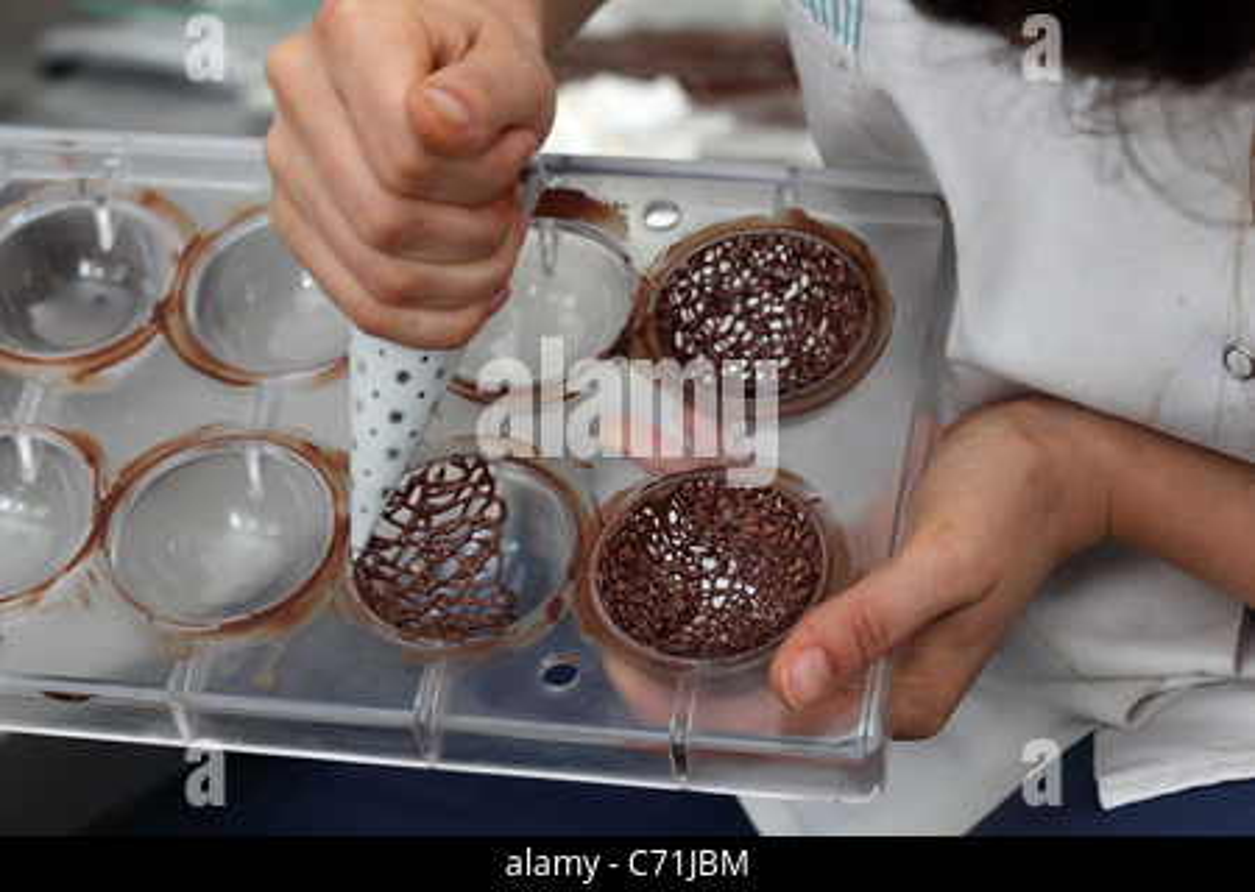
the piping bag at pixel (397, 402) range from camera ... 703 mm
the spot at pixel (439, 299) distance to camera ... 670 mm
the spot at pixel (79, 444) depth value ... 755 mm
